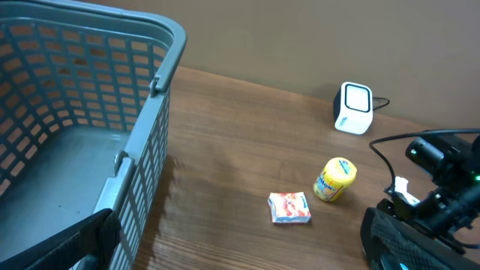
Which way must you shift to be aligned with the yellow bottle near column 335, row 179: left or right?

right

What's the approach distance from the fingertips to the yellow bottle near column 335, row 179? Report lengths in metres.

approximately 0.307 metres

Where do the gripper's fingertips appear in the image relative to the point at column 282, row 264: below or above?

above

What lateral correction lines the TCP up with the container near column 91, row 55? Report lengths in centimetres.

left: 24.5 centimetres

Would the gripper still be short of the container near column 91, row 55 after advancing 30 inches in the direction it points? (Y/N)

N

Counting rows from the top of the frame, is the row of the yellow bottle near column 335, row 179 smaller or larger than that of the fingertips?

smaller

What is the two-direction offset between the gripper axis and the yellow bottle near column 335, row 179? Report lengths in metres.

right: 0.181 metres / down: 0.206 metres

